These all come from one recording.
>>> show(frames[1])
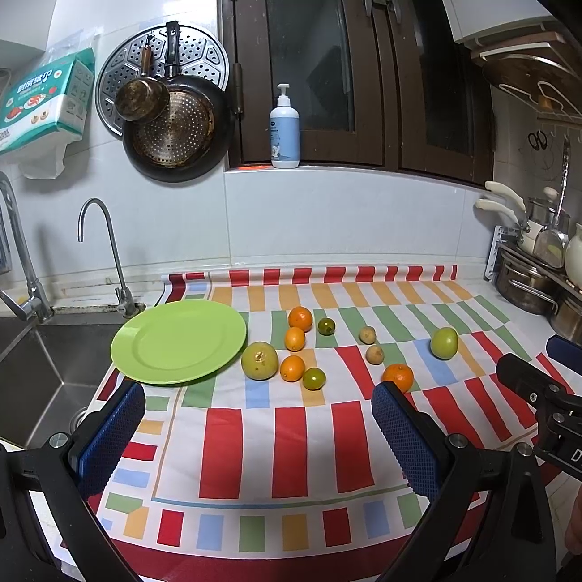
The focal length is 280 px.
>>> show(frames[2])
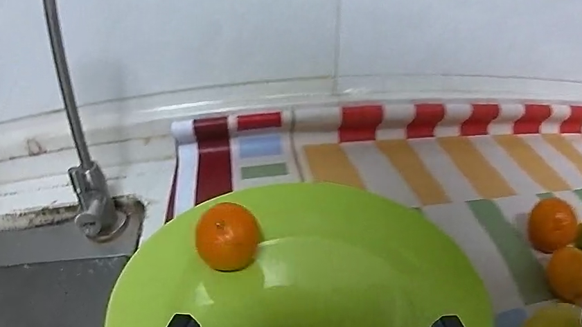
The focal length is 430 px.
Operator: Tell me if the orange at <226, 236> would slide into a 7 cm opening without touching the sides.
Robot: yes
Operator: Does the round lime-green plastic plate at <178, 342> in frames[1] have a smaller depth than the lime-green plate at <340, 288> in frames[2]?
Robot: no
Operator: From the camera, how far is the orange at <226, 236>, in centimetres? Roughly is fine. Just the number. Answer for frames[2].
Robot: 26
